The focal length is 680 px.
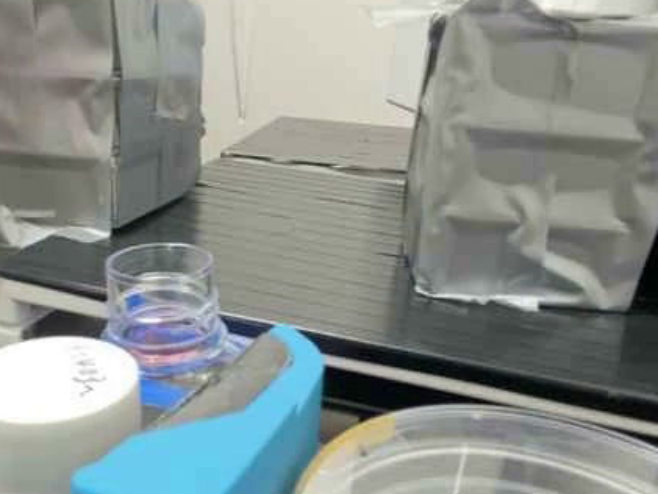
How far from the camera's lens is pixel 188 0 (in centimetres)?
37.4

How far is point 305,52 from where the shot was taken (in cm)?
113.0

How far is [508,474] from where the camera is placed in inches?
6.15

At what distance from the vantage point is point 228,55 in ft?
3.811

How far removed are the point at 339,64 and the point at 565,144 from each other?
89.0 centimetres

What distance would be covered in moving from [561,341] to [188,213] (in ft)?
0.694

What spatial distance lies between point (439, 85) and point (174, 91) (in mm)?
160

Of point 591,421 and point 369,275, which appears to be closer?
point 591,421

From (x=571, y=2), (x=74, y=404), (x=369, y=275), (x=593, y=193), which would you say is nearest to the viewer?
(x=74, y=404)

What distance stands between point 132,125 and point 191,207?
7.3 cm

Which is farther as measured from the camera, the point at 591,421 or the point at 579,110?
the point at 579,110

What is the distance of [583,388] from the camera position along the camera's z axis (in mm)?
229

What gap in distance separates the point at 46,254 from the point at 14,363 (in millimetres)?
168

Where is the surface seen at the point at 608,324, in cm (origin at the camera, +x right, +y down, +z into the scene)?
(11.0, 3.1, 27.9)

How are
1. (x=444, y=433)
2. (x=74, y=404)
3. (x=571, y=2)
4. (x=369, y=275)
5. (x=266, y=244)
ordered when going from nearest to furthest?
(x=74, y=404) → (x=444, y=433) → (x=571, y=2) → (x=369, y=275) → (x=266, y=244)

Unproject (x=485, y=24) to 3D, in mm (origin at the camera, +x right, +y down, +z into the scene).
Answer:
(56, -81, 258)

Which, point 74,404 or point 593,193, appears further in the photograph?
point 593,193

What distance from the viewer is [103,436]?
0.138m

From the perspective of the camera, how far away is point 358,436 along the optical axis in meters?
0.166

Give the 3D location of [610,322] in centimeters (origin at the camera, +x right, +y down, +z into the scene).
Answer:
(11.1, 3.1, 28.1)

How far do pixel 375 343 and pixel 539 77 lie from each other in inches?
4.58

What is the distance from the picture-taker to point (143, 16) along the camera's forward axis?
0.326 metres

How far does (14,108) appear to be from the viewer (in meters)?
0.322
